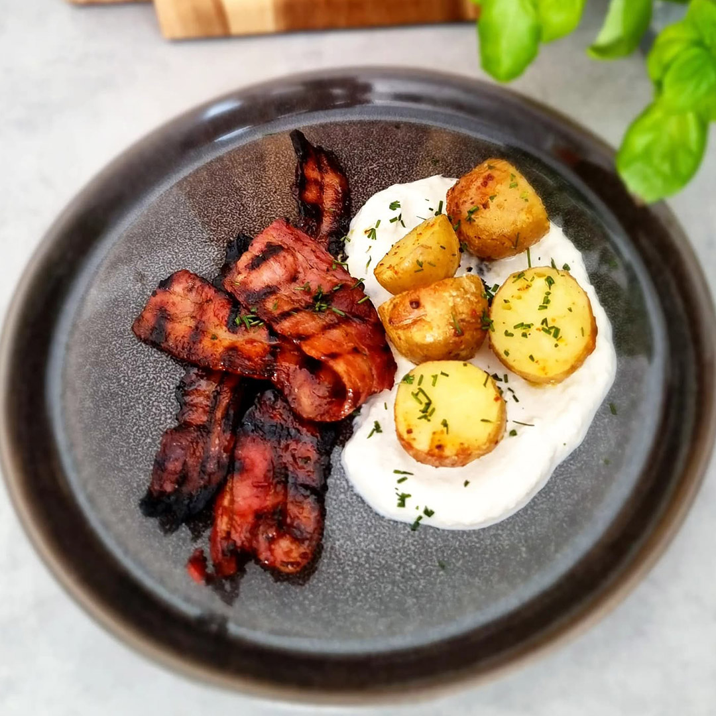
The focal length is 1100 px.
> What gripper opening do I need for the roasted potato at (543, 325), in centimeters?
I'd say 3.9 cm.
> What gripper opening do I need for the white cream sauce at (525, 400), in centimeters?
I'd say 9.6 cm.
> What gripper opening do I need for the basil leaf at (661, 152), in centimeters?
I'd say 3.4 cm.
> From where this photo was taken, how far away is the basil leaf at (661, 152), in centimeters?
Roughly 36.4 cm.
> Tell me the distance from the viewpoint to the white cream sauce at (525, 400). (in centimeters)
It's 41.9 cm away.
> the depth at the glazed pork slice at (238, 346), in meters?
Roughly 0.429 m.
